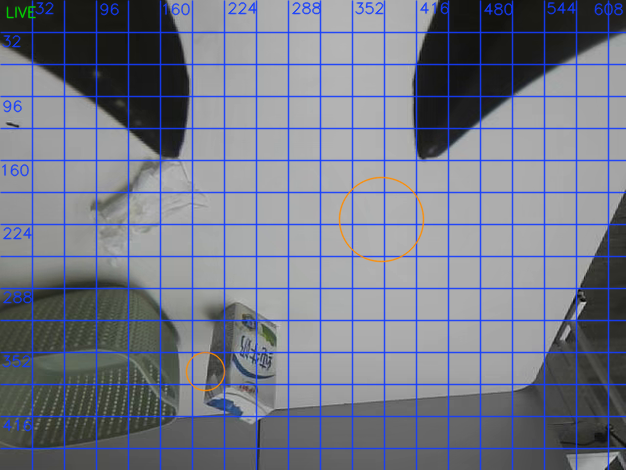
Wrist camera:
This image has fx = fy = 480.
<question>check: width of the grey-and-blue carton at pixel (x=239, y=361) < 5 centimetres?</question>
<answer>no</answer>
